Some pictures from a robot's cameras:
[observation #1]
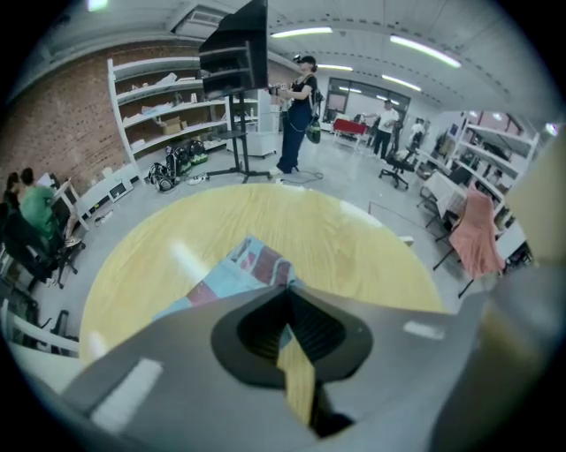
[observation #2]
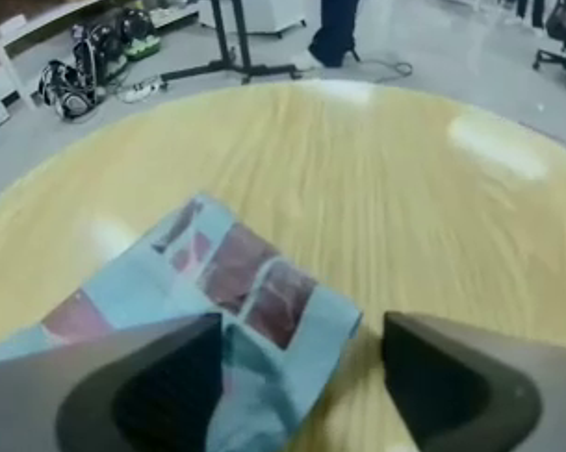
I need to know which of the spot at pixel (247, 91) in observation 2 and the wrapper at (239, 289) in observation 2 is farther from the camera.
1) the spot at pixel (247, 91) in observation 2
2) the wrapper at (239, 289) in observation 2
1) the spot at pixel (247, 91) in observation 2

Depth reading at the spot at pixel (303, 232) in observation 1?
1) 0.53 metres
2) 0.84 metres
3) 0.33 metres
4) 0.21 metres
4) 0.21 metres

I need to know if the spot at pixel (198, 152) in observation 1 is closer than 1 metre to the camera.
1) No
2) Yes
1) No

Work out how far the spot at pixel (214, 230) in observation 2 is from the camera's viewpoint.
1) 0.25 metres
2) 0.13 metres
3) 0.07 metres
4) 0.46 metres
2) 0.13 metres

